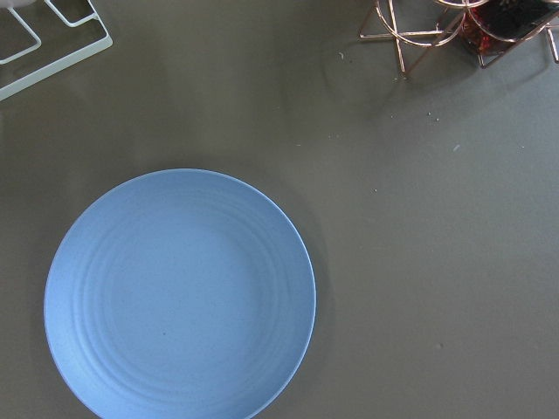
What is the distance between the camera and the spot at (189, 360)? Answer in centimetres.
35.8
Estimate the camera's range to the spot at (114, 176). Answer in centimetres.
37.6
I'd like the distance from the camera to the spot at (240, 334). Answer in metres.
0.367
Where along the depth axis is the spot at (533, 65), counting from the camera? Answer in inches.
17.3
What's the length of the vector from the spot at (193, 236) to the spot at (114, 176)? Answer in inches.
3.6
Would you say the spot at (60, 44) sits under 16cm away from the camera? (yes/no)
no
